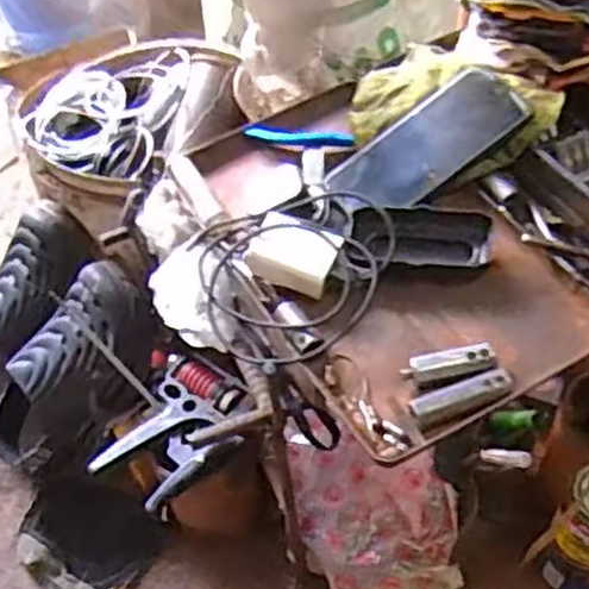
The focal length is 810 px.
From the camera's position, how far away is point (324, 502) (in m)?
0.749

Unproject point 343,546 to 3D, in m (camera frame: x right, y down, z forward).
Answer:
(0.046, 0.237, 0.736)

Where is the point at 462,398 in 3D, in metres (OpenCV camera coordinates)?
(0.112, 0.071, 0.536)

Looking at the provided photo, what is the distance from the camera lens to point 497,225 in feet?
2.070

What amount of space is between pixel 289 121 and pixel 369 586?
0.433 m

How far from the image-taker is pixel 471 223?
2.029 ft

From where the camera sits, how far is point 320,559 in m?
0.740

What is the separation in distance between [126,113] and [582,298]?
533 mm

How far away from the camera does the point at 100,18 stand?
4.685 feet

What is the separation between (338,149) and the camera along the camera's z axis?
71.0cm

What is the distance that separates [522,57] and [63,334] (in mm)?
509

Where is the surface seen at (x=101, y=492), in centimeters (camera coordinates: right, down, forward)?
(-21.1, 21.8, 86.6)

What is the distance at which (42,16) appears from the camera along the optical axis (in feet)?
4.633

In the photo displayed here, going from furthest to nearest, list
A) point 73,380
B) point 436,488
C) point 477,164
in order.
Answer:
point 73,380, point 436,488, point 477,164

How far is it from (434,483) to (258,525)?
0.199 meters

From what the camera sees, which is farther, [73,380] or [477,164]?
[73,380]

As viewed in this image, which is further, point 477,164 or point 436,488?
point 436,488

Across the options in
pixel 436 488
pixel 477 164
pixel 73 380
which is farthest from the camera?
pixel 73 380

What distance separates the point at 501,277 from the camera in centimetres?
61.4

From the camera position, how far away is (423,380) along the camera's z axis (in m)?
0.555

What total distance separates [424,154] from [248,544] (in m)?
0.432

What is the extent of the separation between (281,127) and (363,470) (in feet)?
1.083
